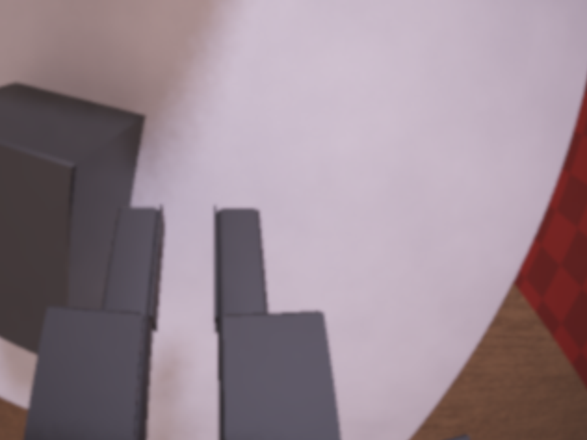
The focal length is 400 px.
foreground pick, the surface at (294, 284) vs the box located at (23, 203) - The box located at (23, 203).
lens-to-surface at (376, 214) distance - 0.152 m.
distance the surface at (277, 271) to the box located at (23, 203) - 0.101 m.
